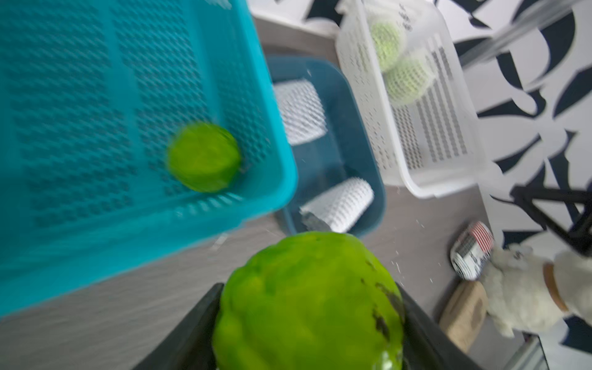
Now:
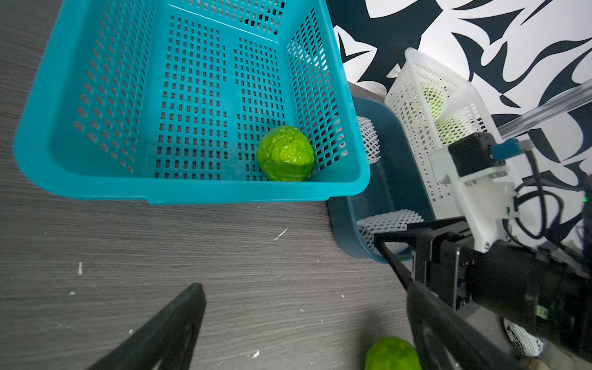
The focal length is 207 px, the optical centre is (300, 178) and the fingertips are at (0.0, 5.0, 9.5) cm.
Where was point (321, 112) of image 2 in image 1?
[241, 97]
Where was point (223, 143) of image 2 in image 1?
[125, 154]
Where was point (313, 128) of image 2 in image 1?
[236, 114]
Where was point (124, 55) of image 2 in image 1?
out of view
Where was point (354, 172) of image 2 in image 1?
[276, 178]
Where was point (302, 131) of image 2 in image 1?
[226, 117]
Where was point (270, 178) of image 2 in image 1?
[191, 190]
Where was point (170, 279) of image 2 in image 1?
[95, 326]
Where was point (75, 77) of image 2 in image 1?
out of view
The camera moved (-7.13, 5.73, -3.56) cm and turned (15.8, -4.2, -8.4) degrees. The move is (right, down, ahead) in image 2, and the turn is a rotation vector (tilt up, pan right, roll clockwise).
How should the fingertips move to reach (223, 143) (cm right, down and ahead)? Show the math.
Same point in image 1: (125, 154)
Lens distortion: small
With the camera's turn undone = (125, 154) rotated by (-15.8, 4.2, 8.4) degrees = (152, 188)
Disparity in x = 152 - 223 = -71 px
Pixels from centre = 152 - 300 = -148 px
Depth = (focal length * move right - pixels from centre * move ahead) / disparity = (207 * (-7.13) - (-148) * (-3.56)) / (-71) = (-1475.91 - 526.88) / (-71) = -2002.79 / (-71) = 28.2 cm
Right of the camera ≈ -10.6 cm
Down from the camera ≈ -4.5 cm
From the fingertips = (right, down, depth) - fingertips = (-10.6, -4.5, 28.2) - (0.0, 5.0, 9.5) = (-10.6, -9.5, 18.7) cm
Between the fingers? no
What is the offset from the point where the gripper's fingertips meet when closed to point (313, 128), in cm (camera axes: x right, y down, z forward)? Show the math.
Same point in image 1: (236, 114)
Lens distortion: small
With the camera's turn undone = (236, 114) rotated by (-15.8, 4.2, 8.4) degrees = (260, 167)
Disparity in x = 260 - 313 = -53 px
Pixels from centre = 260 - 300 = -40 px
Depth = (focal length * move right - pixels from centre * move ahead) / disparity = (207 * (-7.13) - (-40) * (-3.56)) / (-53) = (-1475.91 - 142.4) / (-53) = -1618.31 / (-53) = 30.5 cm
Right of the camera ≈ 1.8 cm
Down from the camera ≈ -6.9 cm
From the fingertips = (right, down, depth) - fingertips = (1.8, -6.9, 30.5) - (0.0, 5.0, 9.5) = (1.8, -11.9, 21.0) cm
Between the fingers? no
